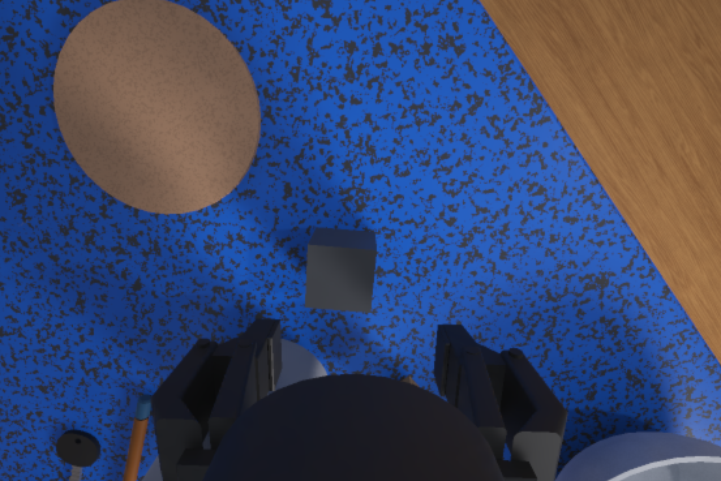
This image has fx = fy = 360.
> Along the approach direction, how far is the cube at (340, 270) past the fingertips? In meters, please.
0.007
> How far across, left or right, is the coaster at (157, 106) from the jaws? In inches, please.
3.5 left
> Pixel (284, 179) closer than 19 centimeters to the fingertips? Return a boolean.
true
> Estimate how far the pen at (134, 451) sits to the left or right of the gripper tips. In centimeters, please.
12.8 left
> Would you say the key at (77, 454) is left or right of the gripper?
left
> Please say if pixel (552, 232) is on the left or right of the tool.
right
